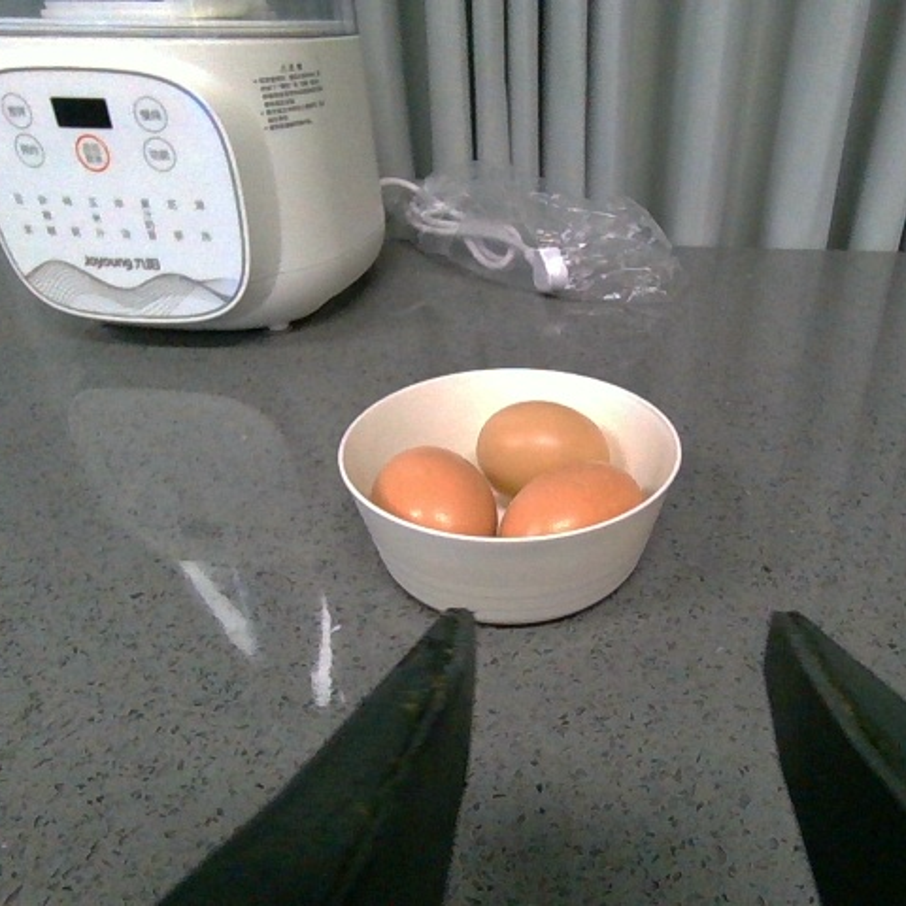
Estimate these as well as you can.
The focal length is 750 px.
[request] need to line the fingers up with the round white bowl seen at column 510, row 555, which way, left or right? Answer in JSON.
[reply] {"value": "left"}
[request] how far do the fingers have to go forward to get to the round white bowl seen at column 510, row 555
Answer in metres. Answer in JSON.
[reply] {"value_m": 0.100}
